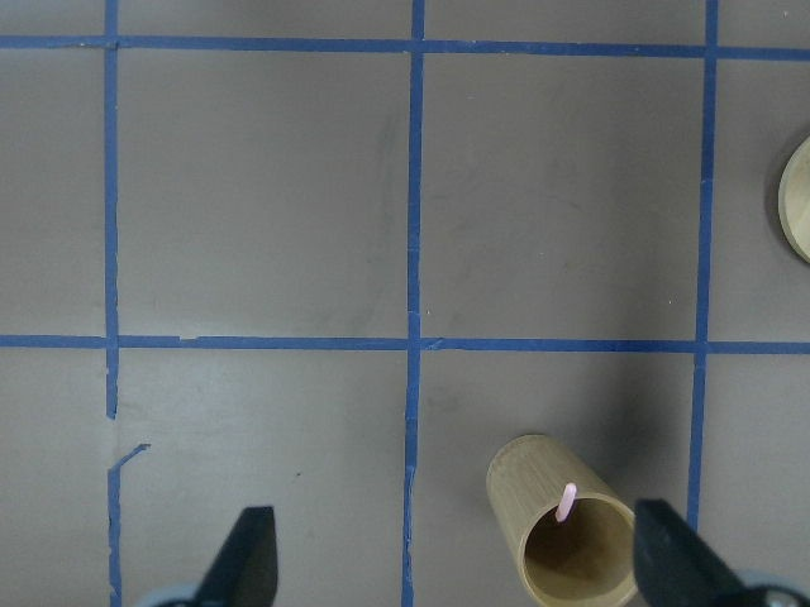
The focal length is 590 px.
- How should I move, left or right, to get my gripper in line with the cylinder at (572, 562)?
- The answer is right.
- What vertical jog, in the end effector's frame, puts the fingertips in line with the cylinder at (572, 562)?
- Shift 16.0 cm down.
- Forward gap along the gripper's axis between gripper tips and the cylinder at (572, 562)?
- About 25.3 cm, forward only.
